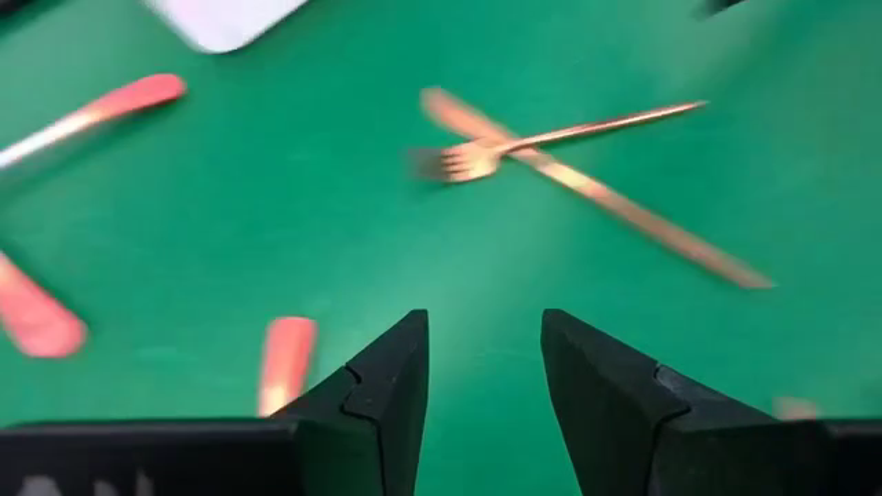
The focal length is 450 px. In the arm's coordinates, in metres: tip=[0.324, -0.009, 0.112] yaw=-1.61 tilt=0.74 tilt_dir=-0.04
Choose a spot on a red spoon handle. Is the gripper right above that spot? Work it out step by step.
Red spoon handle: pixel (47, 331)
Spot straight below the gripper: (466, 384)
Offset right in the picture ~ -0.213 m
Offset up in the picture ~ 0.025 m
Picture right, in the arm's axes = (cos(yaw), sin(yaw)) = (cos(-1.61), sin(-1.61)) = (-0.039, -0.999)
Picture up, in the arm's axes = (-sin(yaw), cos(yaw)) = (0.999, -0.039)
Move = offset right * picture right + offset up * picture up = -0.213 * (-0.039, -0.999) + 0.025 * (0.999, -0.039) = (0.033, 0.212) m
Goal = tip + move = (0.324, -0.009) + (0.033, 0.212) = (0.357, 0.203) m
Length of the move = sqrt(0.033**2 + 0.212**2) = 0.215 m
Lined up (within 0.02 m)? 0.215 >= 0.02, so no
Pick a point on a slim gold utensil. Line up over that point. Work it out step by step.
Slim gold utensil: pixel (448, 110)
Spot straight below the gripper: (466, 384)
Offset right in the picture ~ -0.008 m
Offset up in the picture ~ 0.165 m
Picture right, in the arm's axes = (cos(yaw), sin(yaw)) = (cos(-1.61), sin(-1.61)) = (-0.039, -0.999)
Picture up, in the arm's axes = (-sin(yaw), cos(yaw)) = (0.999, -0.039)
Move = offset right * picture right + offset up * picture up = -0.008 * (-0.039, -0.999) + 0.165 * (0.999, -0.039) = (0.165, 0.002) m
Goal = tip + move = (0.324, -0.009) + (0.165, 0.002) = (0.489, -0.007) m
Length of the move = sqrt(0.165**2 + 0.002**2) = 0.165 m
Lined up already (within 0.02 m)? 0.165 >= 0.02, so no
